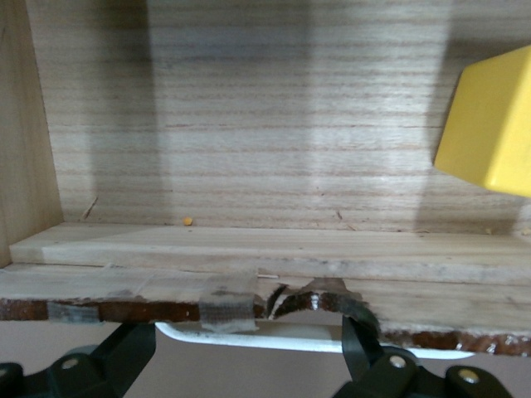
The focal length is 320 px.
The yellow block at <485, 143> sits 5.2 in from the gripper's fingertips.
Along its own axes, the gripper should go toward the white bar at <274, 335> by 0.5 in right and 0.2 in down.
